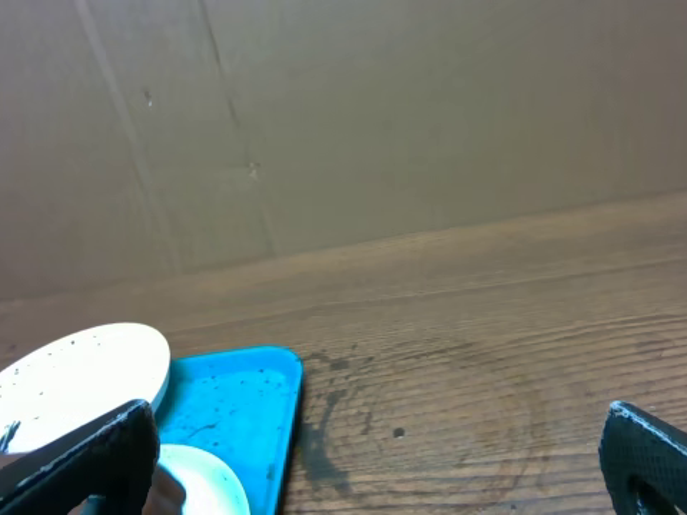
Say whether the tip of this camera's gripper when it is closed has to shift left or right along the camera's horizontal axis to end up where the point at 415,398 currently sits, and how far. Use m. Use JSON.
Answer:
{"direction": "right", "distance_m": 0.049}

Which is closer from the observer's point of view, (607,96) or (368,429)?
(368,429)

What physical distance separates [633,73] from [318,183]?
15.68 inches

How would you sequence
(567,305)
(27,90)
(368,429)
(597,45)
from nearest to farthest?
(368,429) < (567,305) < (597,45) < (27,90)

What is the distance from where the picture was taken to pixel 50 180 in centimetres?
63.7

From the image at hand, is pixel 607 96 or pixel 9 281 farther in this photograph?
pixel 9 281

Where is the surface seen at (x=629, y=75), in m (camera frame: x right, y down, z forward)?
(0.333, -0.213, 0.514)

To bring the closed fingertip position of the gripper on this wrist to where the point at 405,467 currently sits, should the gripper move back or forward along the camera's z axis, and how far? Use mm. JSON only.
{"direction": "forward", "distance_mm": 204}

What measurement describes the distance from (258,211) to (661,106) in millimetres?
519

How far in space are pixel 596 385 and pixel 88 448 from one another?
0.34 metres

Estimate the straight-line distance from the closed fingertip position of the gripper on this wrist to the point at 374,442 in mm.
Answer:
247

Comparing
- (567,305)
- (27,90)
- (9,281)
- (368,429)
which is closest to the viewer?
(368,429)

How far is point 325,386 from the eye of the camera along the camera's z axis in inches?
15.25

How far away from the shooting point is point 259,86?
56.1 cm

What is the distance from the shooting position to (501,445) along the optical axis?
29.5 cm

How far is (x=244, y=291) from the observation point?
0.58 meters

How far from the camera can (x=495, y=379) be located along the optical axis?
349 mm

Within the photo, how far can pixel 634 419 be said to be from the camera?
8.0 cm

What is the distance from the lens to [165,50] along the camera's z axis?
553 millimetres

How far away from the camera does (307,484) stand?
0.997 ft

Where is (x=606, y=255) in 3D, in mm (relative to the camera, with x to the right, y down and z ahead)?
(279, -2, 471)

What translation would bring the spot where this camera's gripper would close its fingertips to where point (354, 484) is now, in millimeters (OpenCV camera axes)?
(1, 110, 201)

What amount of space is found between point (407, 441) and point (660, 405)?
17.0cm

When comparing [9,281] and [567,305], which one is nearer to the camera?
[567,305]

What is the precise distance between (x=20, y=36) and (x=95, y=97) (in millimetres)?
98

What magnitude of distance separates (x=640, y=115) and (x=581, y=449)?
1.444 ft

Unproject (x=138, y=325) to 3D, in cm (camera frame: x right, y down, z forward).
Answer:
(-19.5, 6.5, 45.7)
